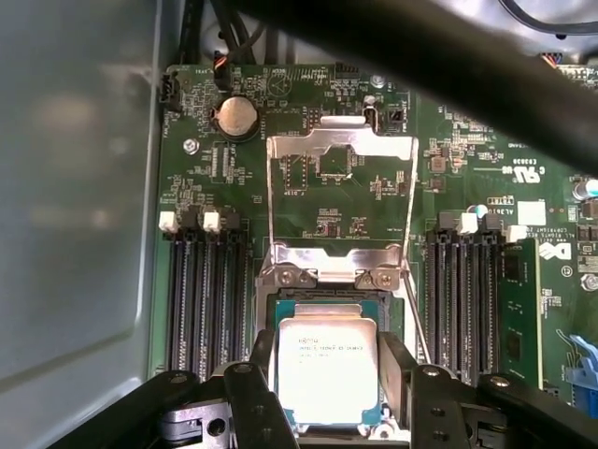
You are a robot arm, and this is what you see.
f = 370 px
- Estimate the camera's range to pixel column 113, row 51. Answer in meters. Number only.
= 0.15
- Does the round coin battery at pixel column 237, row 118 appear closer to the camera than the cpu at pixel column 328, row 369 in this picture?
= no
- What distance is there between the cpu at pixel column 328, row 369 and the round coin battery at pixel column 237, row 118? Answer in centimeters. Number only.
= 12
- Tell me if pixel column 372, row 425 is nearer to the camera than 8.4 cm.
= no
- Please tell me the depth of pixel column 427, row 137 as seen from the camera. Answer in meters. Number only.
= 0.18
